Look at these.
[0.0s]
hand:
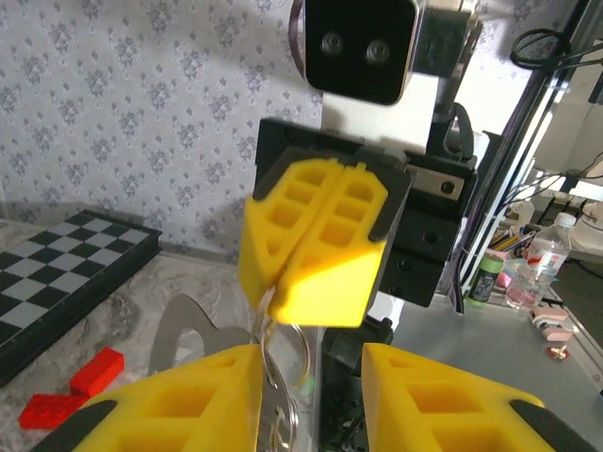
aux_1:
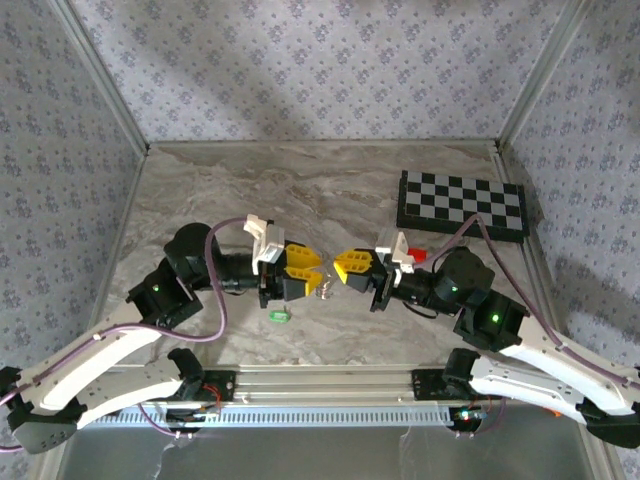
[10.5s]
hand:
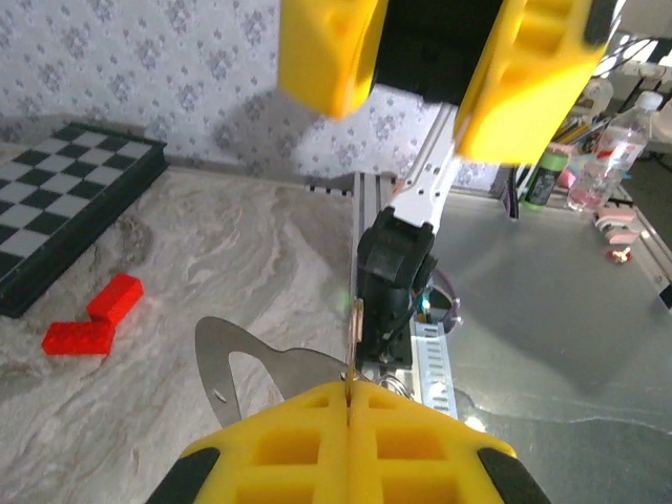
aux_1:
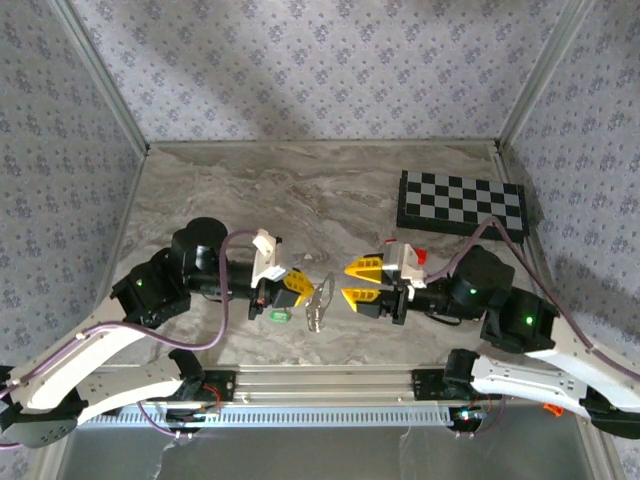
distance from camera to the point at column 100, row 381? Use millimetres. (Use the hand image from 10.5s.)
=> Approximately 435mm
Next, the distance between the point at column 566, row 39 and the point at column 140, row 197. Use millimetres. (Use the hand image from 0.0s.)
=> Approximately 807mm
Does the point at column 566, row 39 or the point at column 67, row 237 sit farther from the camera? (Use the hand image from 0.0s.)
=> The point at column 67, row 237
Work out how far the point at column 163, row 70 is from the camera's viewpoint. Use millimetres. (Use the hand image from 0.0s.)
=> Approximately 659mm
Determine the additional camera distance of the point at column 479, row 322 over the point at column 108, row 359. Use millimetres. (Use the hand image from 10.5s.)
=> Approximately 113mm
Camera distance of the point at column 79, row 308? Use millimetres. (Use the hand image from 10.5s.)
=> Approximately 494mm
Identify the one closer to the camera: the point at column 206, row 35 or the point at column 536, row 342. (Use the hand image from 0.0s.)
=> The point at column 206, row 35
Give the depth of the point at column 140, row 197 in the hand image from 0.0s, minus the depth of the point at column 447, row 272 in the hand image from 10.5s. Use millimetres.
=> 149mm
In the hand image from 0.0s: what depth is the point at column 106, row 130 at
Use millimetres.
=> Approximately 716mm
